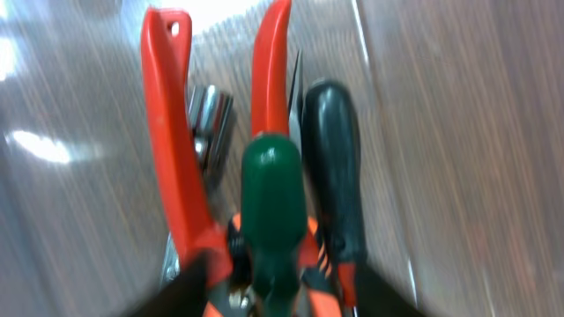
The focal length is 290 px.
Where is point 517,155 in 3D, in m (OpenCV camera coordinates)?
(0.124, -0.001, 0.147)

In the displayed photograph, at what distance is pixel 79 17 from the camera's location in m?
0.116

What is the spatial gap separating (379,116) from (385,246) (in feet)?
0.210

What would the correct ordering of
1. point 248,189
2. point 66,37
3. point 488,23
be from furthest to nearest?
point 488,23
point 66,37
point 248,189

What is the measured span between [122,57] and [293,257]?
10.6cm

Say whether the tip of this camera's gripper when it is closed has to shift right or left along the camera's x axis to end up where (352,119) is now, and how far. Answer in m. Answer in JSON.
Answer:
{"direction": "right", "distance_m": 0.030}

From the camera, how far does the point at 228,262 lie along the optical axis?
0.092 meters

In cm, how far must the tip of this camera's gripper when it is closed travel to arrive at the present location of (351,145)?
5.3

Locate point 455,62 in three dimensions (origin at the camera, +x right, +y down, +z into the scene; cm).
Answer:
(8.6, -4.6, 13.8)

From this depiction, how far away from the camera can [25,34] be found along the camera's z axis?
114mm

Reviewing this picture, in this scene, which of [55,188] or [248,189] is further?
[55,188]

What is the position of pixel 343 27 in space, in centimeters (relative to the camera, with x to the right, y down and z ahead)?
(2.9, -6.0, 13.1)

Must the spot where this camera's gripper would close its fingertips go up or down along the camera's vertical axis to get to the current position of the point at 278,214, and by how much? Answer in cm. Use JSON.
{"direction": "up", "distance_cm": 2.0}

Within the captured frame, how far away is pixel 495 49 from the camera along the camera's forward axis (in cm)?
14.0

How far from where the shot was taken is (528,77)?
0.144 metres

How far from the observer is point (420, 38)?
135 millimetres

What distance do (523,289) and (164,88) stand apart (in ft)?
0.666

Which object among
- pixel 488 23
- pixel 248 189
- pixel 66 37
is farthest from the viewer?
pixel 488 23

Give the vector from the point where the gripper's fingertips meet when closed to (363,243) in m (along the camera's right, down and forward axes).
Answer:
(0.036, 0.002, 0.027)

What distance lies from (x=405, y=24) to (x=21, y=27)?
16.4 cm

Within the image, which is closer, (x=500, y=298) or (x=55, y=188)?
(x=55, y=188)

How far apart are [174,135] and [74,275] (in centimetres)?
8.9

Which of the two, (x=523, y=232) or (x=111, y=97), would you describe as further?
(x=523, y=232)

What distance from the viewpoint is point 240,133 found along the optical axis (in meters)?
0.128

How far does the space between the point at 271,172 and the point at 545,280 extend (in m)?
0.182

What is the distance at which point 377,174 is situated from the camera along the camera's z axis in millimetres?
138

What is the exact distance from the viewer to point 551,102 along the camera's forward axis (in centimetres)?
14.7
